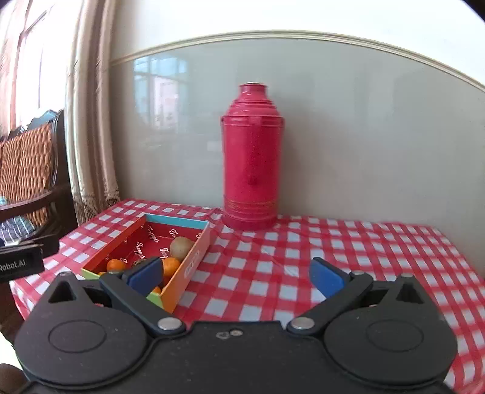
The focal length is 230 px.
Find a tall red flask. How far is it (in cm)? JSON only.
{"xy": [253, 123], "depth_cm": 46.1}
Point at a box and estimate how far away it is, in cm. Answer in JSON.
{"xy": [148, 237], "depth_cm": 51.9}
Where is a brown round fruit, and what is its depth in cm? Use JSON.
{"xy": [181, 245], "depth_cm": 41.7}
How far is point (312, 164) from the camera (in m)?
0.611
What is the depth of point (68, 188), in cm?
72.4
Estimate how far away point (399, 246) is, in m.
0.468
